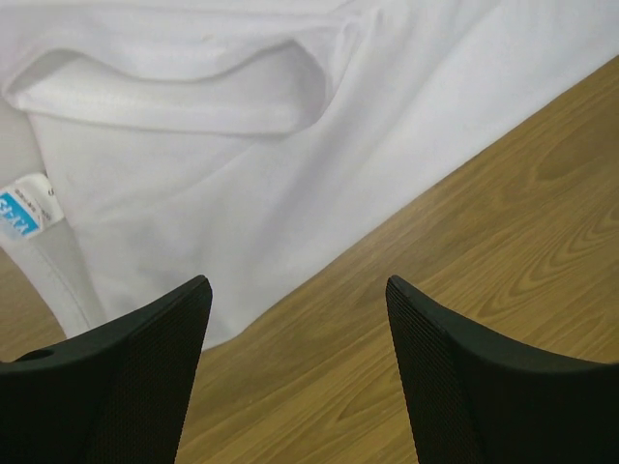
Question: Where along the depth axis is the blue label seen at <22, 211>, counting from the camera?
Answer: 18.4cm.

Question: How far off is the point at <146, 86> from whoever took this picture?
Answer: It's roughly 19.0cm from the lens.

Question: Compute the depth of the point at <186, 345> in camera coordinates.
Answer: I'd estimate 12.2cm.

